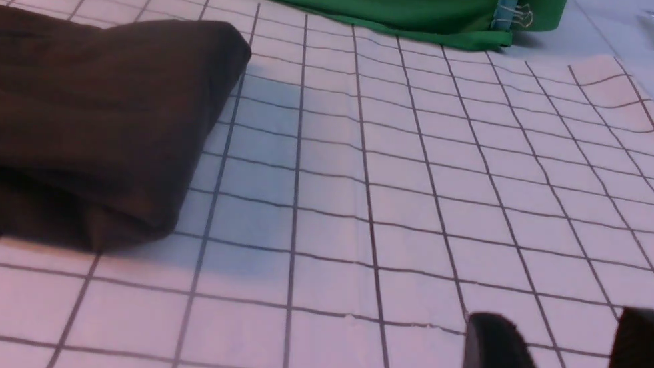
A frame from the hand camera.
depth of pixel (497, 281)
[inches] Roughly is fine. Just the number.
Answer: 14
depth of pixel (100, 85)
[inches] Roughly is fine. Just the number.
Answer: 13
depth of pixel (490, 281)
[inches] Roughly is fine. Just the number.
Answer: 14
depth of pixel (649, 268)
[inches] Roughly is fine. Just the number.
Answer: 15
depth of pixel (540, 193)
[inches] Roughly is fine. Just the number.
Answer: 17
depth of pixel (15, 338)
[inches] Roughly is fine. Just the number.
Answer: 10
